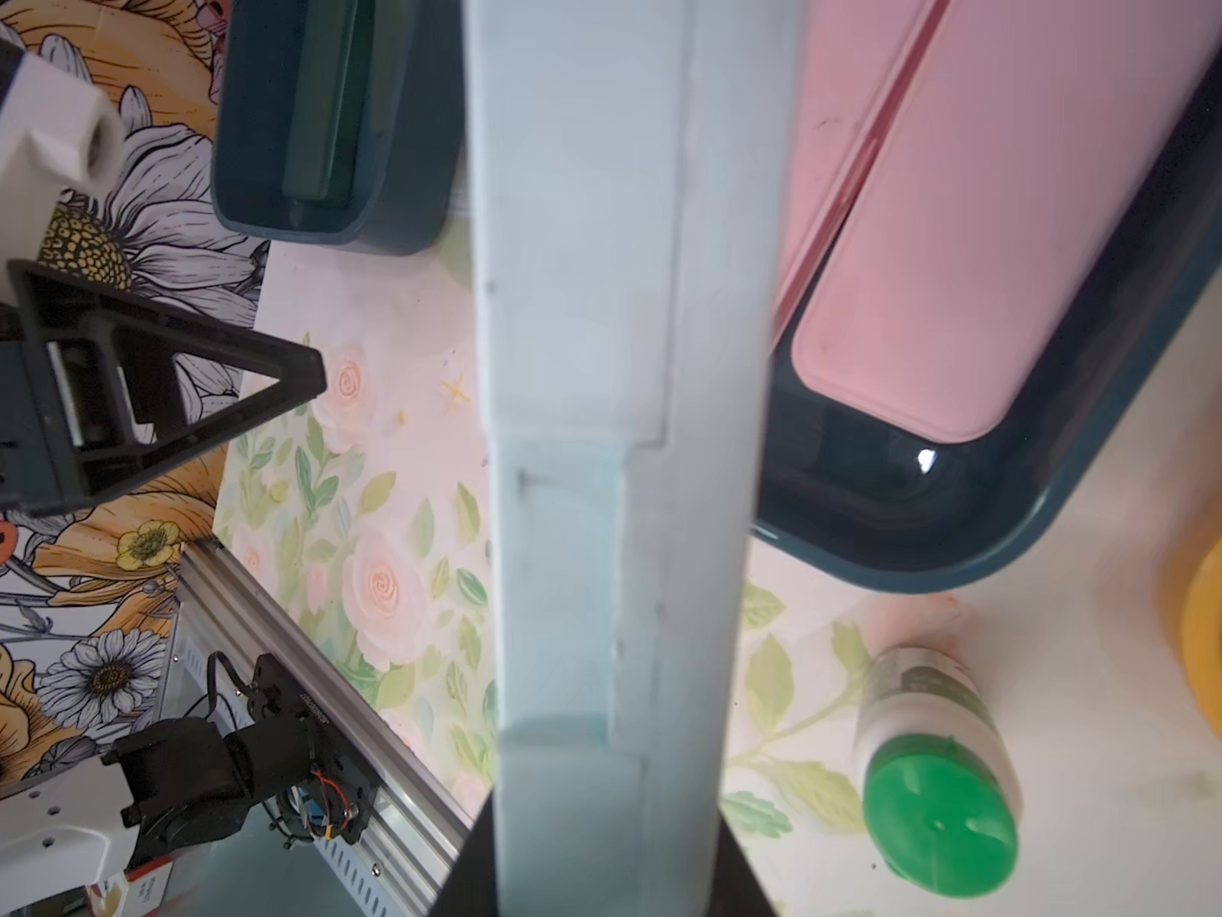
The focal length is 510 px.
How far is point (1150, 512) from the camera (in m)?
0.205
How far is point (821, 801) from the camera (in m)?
0.271
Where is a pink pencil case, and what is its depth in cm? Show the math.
Pixel: (1045, 97)
Edge pixels: (892, 120), (1105, 239)
Apparent span = √((1105 - 892)² + (239 - 120)²) = 244 px
True span ≈ 9.3 cm
Distance = focal length · true span / apparent span = 510 · 9.3 / 244 = 19.4 cm
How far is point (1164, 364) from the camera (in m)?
0.203
